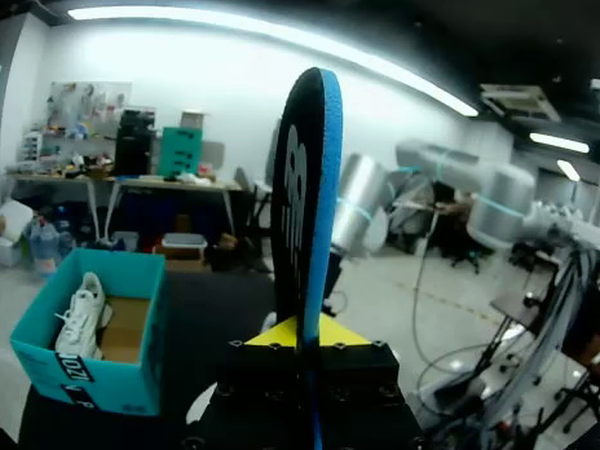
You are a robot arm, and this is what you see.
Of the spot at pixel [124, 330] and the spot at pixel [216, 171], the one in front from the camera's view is the spot at pixel [124, 330].
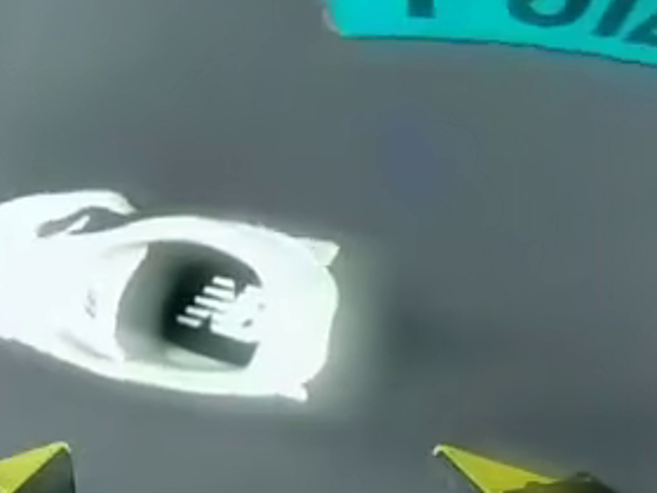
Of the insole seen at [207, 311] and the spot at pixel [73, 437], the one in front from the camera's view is the insole seen at [207, 311].
